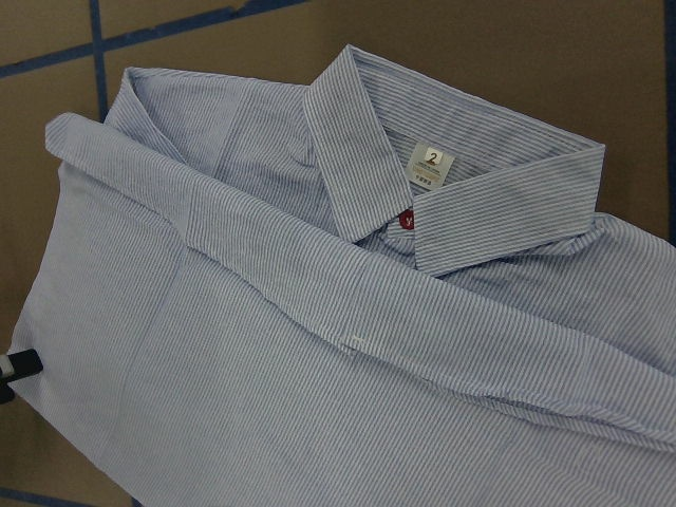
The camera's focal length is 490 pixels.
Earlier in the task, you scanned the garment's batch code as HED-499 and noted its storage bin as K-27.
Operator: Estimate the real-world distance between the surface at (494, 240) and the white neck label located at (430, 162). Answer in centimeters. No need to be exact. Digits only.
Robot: 6
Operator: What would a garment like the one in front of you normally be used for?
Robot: Wearing on the upper body
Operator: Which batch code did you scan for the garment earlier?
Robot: The batch code I scanned was HED-499.
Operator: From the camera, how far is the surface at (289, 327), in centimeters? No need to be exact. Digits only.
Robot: 33
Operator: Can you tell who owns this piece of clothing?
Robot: No, I can't tell.
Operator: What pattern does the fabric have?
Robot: Thin stripes
